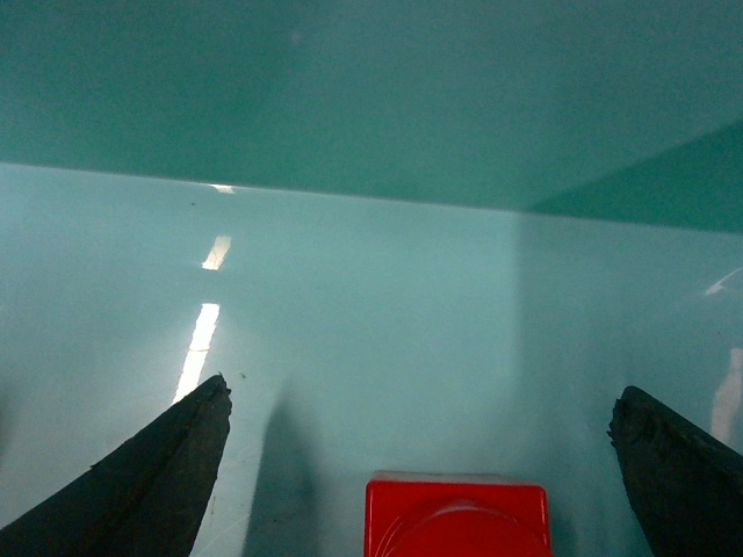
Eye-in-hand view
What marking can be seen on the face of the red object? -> It has a curved, circular outline on its face.
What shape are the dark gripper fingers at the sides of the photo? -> Long and narrow, with blunt ends
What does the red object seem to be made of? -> It seems to be made of shiny plastic.
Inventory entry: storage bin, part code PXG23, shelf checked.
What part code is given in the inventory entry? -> PXG23
